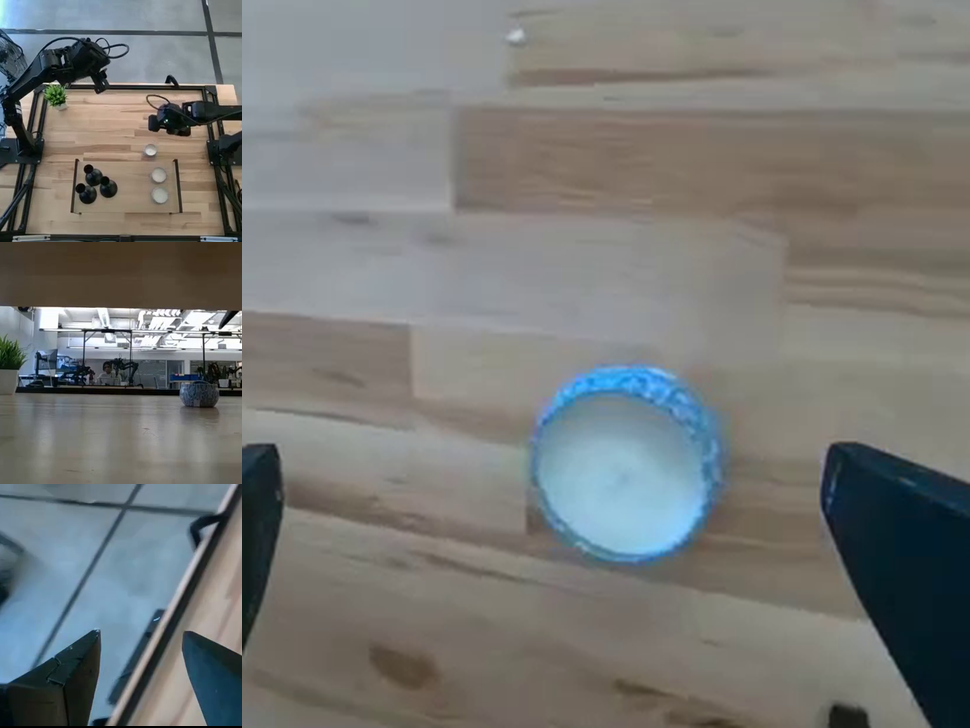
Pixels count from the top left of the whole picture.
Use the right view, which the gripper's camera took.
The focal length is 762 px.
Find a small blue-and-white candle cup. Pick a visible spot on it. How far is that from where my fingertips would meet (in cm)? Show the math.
Where the fingertips would meet: at (570, 470), depth ≈ 10.9 cm
Small blue-and-white candle cup: at (626, 466), depth ≈ 24.9 cm
Ahead = object depth - fingertip depth = 24.9 - 10.9 = 14.0 cm
Right of the fingertips ≈ 3.2 cm
Down from the fingertips ≈ 2.3 cm
Total distance = √(ahead² + right² + down²) = √(14.0² + 3.2² + 2.3²) = 14.5 cm
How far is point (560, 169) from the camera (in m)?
0.27
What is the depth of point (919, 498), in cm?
8.6
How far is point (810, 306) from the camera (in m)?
0.24
